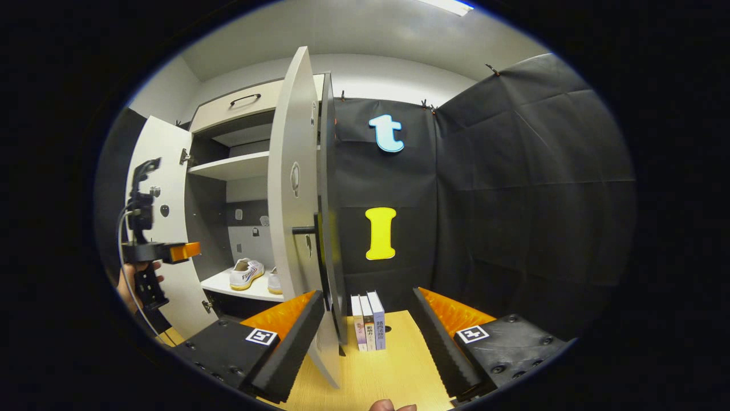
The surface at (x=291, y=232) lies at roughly 0.200 m from the camera.
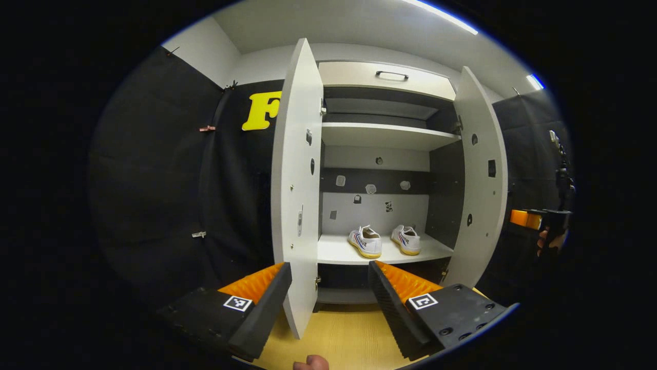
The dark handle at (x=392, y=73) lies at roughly 0.427 m from the camera.
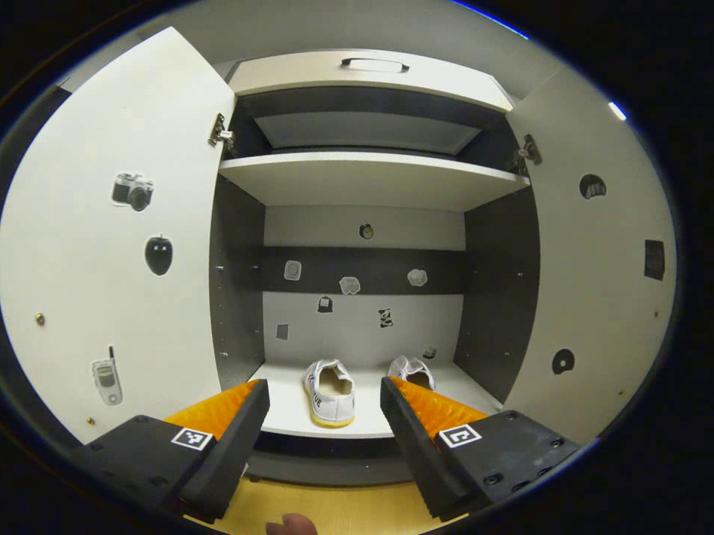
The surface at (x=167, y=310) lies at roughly 0.179 m from the camera.
